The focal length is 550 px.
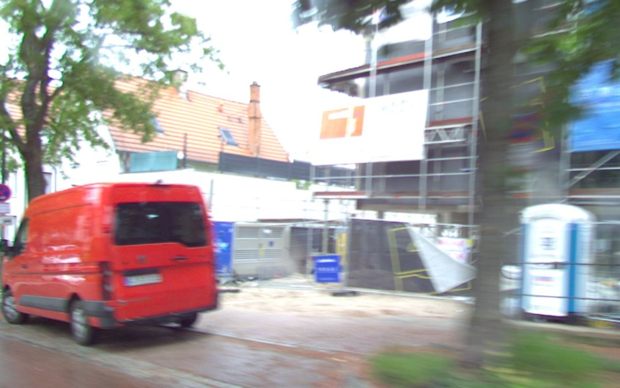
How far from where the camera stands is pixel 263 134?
3516cm

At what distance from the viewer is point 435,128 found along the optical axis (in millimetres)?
15675

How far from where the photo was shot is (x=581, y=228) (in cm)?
1017

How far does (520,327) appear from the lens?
361 inches

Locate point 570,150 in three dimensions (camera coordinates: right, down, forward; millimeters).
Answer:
(6274, -1026, 12939)

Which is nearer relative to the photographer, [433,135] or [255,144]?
[433,135]

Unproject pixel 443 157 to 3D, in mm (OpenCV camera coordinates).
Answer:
(4102, -1093, 16718)

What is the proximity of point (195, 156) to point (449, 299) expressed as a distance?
743 inches

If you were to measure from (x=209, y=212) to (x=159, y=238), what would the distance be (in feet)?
3.92

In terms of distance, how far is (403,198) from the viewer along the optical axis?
672 inches

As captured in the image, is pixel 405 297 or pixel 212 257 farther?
pixel 405 297

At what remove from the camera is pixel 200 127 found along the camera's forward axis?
3136cm

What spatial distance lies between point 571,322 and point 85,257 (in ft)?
28.7

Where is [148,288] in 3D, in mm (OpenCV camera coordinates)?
(-2378, 1361, 8173)

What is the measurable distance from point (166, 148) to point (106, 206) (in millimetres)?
20601

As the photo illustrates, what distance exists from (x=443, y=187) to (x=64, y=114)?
37.3ft

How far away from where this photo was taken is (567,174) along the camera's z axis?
12987mm

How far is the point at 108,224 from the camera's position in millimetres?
7926

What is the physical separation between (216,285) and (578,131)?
30.5 ft

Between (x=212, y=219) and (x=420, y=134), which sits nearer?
(x=212, y=219)

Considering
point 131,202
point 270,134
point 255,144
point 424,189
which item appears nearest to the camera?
point 131,202

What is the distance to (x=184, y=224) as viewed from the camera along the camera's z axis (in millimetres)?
9061

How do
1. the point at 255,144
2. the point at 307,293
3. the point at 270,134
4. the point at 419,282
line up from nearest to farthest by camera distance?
the point at 419,282 → the point at 307,293 → the point at 255,144 → the point at 270,134
